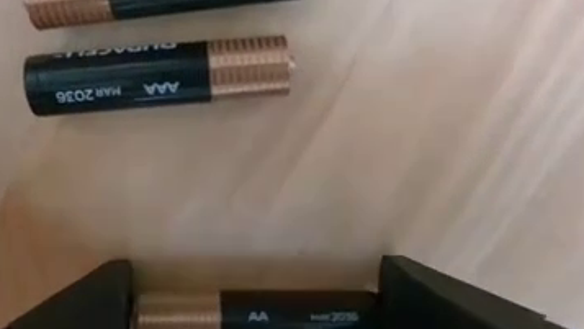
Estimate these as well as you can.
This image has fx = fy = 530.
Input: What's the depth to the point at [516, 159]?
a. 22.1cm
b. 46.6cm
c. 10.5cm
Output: c.
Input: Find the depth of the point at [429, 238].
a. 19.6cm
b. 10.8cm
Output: b.
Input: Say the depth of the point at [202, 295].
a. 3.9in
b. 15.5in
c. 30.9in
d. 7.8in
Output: a.
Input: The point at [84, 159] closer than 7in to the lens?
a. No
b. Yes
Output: b.
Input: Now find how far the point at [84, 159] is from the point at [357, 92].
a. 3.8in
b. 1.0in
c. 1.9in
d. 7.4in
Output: c.
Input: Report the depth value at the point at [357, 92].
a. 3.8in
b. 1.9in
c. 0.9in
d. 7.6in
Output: a.
